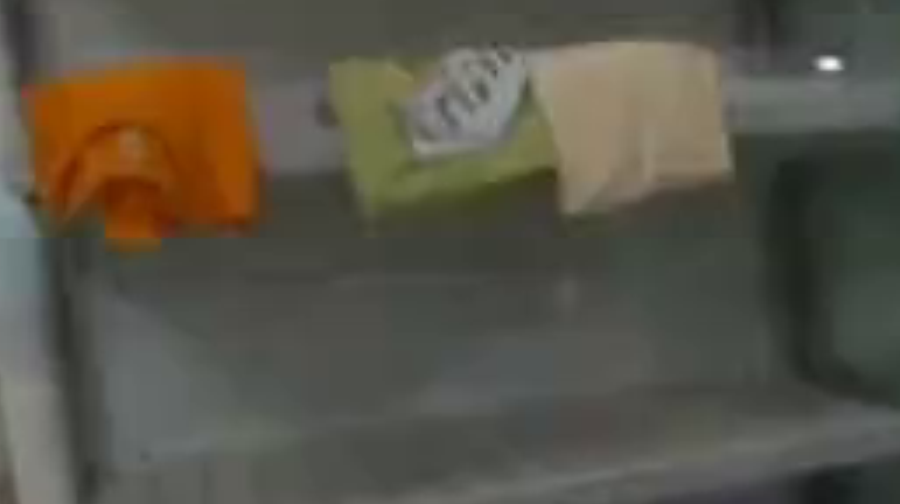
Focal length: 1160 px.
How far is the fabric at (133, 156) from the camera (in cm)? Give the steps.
Physical size ≈ 18.3 cm
Endpoints: (36, 173), (253, 137)
Apparent size = sqrt((253 - 36)^2 + (173 - 137)^2) = 220 px
Depth = focal length * physical size / apparent size = 1160 * 18.3 / 220 = 96.5 cm
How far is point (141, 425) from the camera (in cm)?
137.4
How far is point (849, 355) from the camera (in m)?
1.500
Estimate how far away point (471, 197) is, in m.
1.091
